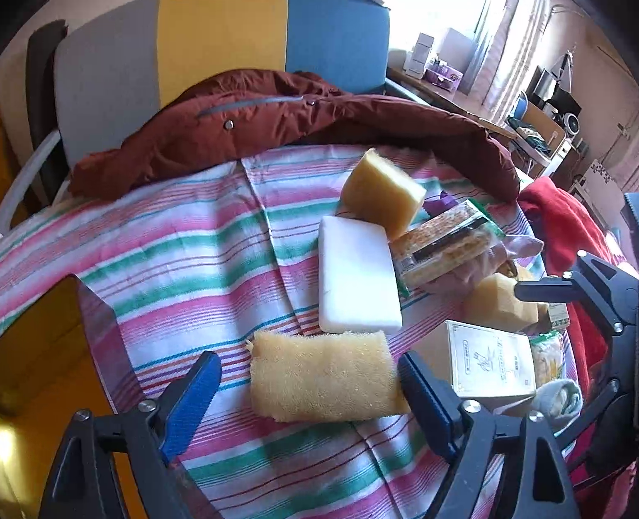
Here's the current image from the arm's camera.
Estimate how far the upright yellow sponge at pixel (382, 191) lies from the wafer packet at pixel (444, 245) in the physical scene. A rough figure will do.
7 centimetres
The wafer packet at pixel (444, 245) — depth? A rough figure will do.
19 centimetres
Guess how far the white foam block at pixel (355, 274) is from the lens. A rough figure will do.
18 centimetres
I want to know how far the maroon jacket at pixel (274, 117) is from the camera. A rough figure will do.
27 centimetres
Given the flat yellow sponge at pixel (324, 378) and the surface at (477, 110), return the one closer to the camera.
the flat yellow sponge at pixel (324, 378)
